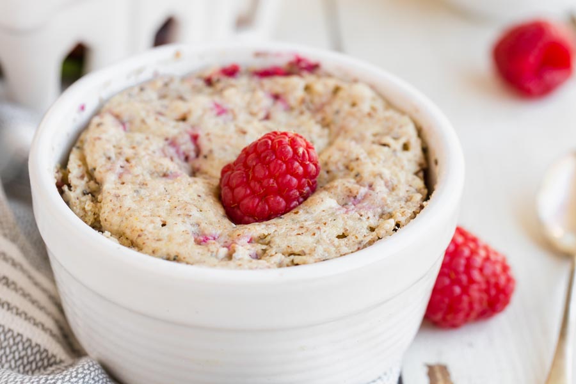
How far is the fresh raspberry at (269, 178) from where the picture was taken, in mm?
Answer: about 235 mm
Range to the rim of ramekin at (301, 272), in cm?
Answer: about 21.5 cm
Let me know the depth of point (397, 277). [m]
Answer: about 0.225 m
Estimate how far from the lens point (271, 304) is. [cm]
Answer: about 21.5 cm
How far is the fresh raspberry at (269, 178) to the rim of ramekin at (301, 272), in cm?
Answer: about 2.8 cm
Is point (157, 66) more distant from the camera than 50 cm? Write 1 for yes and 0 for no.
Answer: 0
